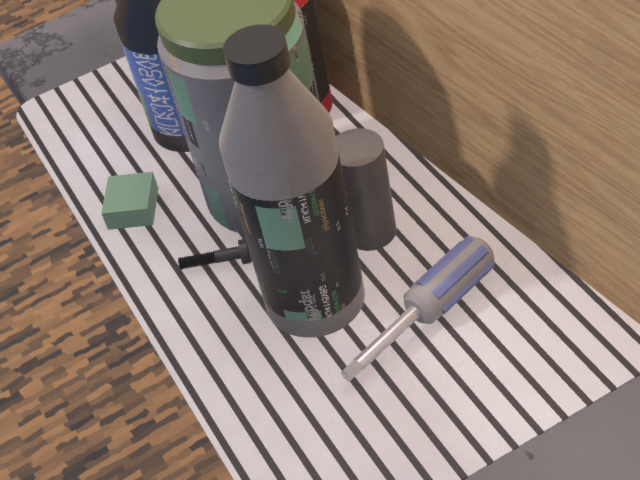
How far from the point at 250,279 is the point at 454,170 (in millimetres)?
144

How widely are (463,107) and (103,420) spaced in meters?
0.974

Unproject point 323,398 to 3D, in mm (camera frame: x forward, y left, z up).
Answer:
(625, -2, -86)

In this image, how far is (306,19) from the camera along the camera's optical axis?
0.723 metres

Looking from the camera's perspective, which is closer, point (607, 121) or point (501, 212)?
point (607, 121)

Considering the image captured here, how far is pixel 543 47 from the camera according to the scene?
0.564 metres

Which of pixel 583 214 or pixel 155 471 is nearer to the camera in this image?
pixel 583 214

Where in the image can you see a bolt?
[217, 256]

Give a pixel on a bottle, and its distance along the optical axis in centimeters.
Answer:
(289, 189), 56.9 centimeters

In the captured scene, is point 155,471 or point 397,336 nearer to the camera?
point 397,336

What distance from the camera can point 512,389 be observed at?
0.610 meters

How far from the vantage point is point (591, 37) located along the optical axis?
20.75 inches

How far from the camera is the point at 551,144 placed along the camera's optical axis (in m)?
0.604

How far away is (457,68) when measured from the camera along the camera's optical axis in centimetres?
64.5

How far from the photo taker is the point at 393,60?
0.706m

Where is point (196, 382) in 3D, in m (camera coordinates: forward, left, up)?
(0.645, 0.069, -0.080)

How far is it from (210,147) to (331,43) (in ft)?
0.493

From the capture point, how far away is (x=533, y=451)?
58.4 centimetres
